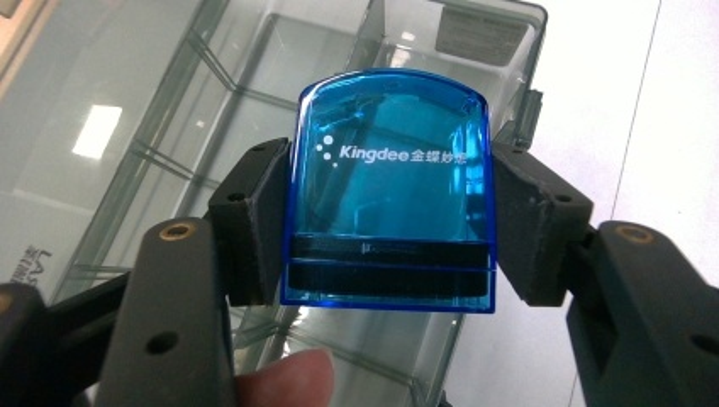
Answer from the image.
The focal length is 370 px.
**Estimate the translucent blue box's real width, not how big it looks in the image.**
Around 5.1 cm

**Compute the depth of the translucent blue box in camera coordinates.**
Around 9.0 cm

